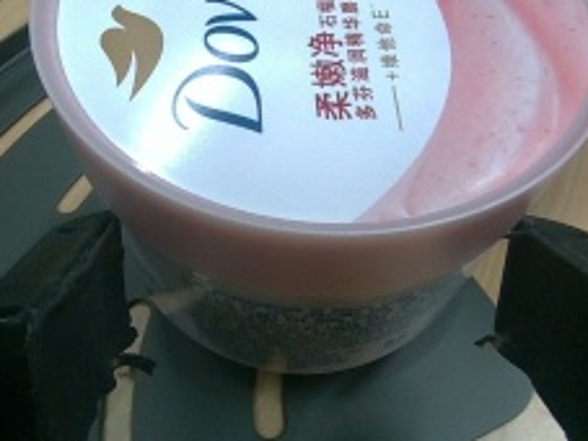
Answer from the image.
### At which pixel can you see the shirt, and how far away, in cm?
I can't see the shirt here.

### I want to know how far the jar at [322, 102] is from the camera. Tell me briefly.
It's 7.4 centimeters away.

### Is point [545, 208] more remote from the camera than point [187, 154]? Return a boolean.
True

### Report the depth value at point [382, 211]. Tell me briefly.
That's 6.7 centimeters.

